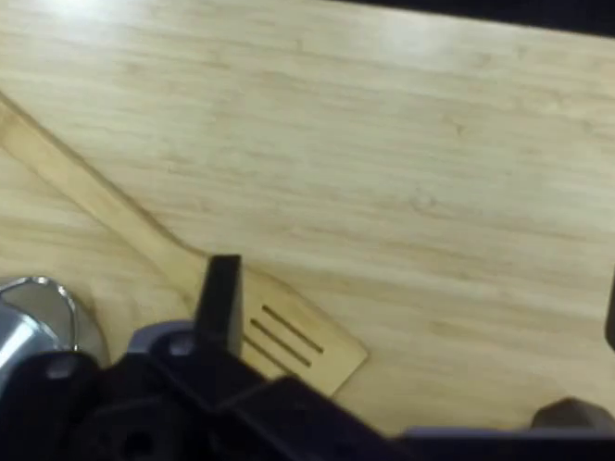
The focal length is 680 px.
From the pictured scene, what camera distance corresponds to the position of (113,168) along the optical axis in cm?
39.5

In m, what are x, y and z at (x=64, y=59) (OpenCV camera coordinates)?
(-0.138, -0.097, 0.380)

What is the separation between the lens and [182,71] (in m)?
0.376

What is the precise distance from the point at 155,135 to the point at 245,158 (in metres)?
0.054

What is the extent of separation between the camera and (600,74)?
0.356m

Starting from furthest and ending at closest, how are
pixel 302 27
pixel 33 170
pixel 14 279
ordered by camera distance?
pixel 14 279 → pixel 33 170 → pixel 302 27

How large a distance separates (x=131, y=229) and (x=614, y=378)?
11.60 inches

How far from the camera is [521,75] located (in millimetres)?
360

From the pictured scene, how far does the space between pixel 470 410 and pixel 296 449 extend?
1.164 ft

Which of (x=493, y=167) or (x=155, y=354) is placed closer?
(x=155, y=354)

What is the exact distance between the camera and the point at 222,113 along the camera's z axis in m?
0.380

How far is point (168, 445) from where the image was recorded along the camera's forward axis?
0.117 m

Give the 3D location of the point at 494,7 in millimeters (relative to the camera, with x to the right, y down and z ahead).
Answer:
(328, -393, 1180)

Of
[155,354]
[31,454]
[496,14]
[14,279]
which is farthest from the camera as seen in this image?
[496,14]

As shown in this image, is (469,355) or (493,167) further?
(469,355)

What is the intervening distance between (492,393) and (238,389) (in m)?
0.341

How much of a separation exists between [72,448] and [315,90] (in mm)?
299

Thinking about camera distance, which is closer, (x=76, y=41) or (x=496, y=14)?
(x=76, y=41)

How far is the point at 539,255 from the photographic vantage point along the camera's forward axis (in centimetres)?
38.6

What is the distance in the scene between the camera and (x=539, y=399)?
0.410m

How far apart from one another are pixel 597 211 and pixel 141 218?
25.8cm

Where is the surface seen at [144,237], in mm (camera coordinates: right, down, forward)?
(-96, 4, 399)

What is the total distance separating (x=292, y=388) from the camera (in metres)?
0.097
